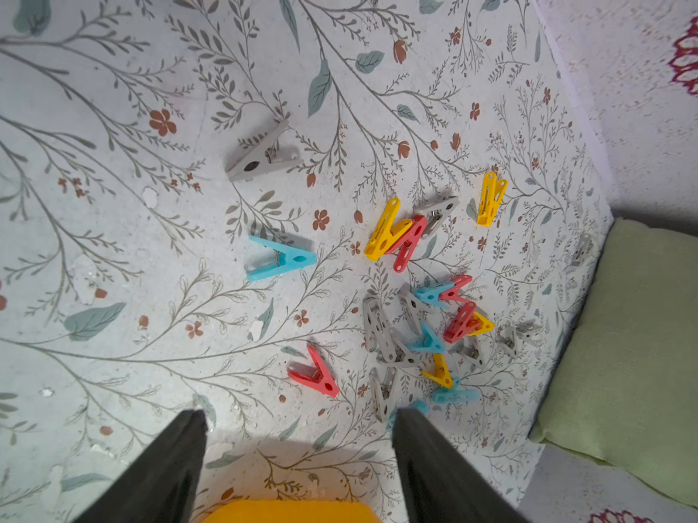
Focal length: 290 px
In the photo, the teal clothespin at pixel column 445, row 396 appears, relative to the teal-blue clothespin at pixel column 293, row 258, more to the right.
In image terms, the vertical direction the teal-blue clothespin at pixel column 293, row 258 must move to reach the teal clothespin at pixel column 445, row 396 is down.
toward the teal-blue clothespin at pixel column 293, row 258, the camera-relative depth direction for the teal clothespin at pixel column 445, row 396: closer
